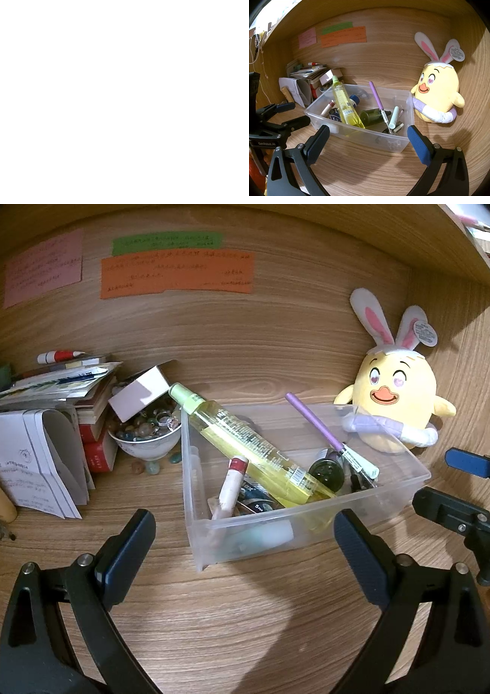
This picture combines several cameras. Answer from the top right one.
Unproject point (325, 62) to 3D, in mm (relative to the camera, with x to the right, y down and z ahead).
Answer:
(-195, -177, 372)

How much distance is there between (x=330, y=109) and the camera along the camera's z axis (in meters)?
0.253

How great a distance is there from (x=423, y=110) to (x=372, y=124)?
130 mm

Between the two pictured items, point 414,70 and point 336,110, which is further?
point 414,70

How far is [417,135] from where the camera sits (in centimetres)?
8.4

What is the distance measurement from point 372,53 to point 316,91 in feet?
0.896

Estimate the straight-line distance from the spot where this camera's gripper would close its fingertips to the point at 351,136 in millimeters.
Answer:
84

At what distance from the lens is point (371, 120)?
0.222 meters

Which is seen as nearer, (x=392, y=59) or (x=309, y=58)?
(x=392, y=59)

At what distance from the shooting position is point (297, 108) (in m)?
0.331

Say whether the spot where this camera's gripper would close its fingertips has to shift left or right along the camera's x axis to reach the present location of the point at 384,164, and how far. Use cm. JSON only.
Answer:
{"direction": "right", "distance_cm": 3.4}

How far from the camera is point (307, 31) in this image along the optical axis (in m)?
0.291

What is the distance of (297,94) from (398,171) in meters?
0.415

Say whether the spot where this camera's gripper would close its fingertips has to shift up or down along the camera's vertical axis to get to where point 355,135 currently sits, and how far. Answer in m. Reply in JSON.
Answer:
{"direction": "down", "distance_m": 0.033}

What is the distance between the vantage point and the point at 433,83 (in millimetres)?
182

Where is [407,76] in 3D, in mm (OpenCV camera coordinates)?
(148, -91, 318)

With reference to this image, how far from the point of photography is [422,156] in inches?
2.57

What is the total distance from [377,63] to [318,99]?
0.778ft

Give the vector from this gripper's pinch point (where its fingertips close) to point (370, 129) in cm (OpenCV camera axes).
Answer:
(0.4, 4.0, 11.2)

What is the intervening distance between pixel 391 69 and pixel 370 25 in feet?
0.601

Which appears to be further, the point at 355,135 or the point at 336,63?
the point at 336,63

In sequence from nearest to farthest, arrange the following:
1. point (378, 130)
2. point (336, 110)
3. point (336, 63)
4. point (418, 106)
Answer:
1. point (418, 106)
2. point (378, 130)
3. point (336, 110)
4. point (336, 63)

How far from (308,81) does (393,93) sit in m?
0.328

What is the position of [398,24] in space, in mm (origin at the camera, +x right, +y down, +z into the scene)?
(101, -252, 219)

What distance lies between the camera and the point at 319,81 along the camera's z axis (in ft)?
1.156

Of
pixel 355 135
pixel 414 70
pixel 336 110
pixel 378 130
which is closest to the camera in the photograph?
pixel 355 135

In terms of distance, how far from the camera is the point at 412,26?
20.6 cm
